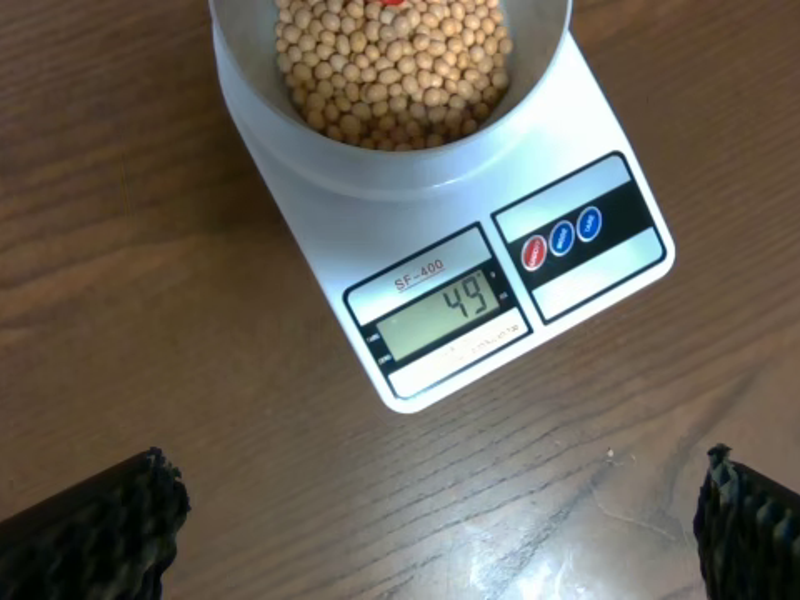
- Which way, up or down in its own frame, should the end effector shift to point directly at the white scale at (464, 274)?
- down
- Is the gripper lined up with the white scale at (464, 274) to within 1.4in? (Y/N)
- Y
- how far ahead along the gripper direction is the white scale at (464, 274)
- 15cm
